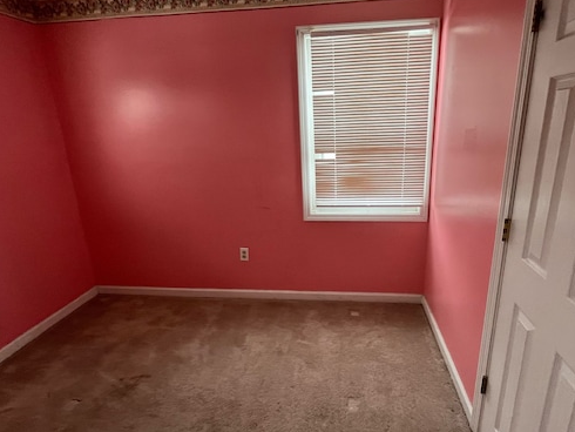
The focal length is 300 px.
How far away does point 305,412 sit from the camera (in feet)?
5.50

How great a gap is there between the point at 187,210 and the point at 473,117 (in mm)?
2251

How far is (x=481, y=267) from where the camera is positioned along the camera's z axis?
4.48 feet

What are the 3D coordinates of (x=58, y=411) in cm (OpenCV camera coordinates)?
(-127, 109, 187)

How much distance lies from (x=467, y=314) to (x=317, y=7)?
218 cm

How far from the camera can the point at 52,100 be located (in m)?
2.56

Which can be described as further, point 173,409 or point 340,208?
point 340,208

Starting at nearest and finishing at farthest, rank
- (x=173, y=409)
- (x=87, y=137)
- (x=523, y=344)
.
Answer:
(x=523, y=344) < (x=173, y=409) < (x=87, y=137)

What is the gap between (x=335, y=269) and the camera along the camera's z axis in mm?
2591

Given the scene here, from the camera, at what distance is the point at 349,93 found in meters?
2.12

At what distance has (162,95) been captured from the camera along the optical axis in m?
2.38

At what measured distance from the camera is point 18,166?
2.34 meters

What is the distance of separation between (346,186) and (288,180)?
484mm

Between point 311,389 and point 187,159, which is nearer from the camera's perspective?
point 311,389

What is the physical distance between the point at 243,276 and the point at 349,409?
142 centimetres

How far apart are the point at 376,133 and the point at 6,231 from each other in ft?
8.96

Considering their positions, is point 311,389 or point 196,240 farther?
point 196,240

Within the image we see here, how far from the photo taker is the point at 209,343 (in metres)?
2.30

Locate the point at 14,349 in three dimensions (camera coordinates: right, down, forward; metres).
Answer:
(-1.92, 0.94, 2.39)

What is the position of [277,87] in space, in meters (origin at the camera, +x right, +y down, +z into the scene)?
(-0.06, -0.97, 2.19)

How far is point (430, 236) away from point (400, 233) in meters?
0.23

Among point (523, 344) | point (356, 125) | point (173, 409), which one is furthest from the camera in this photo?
point (356, 125)

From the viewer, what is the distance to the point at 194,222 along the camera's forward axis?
2.69m
